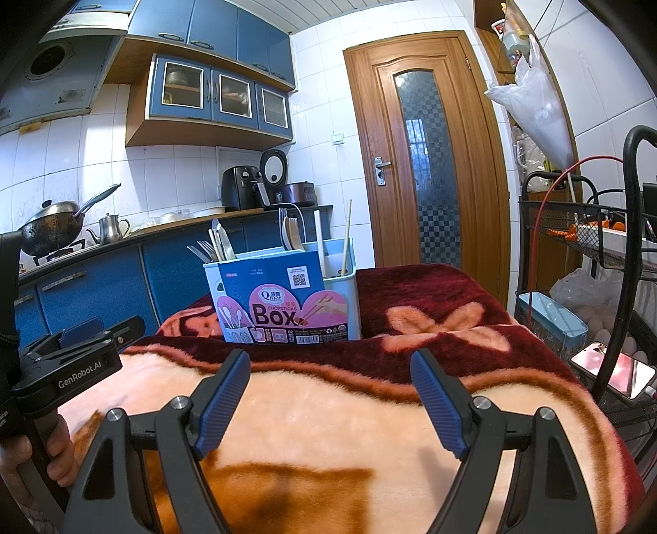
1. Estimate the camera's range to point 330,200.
Around 162.3 cm.
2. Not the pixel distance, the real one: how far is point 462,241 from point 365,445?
About 143.4 cm apart.
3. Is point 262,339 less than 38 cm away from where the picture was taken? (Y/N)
Y.
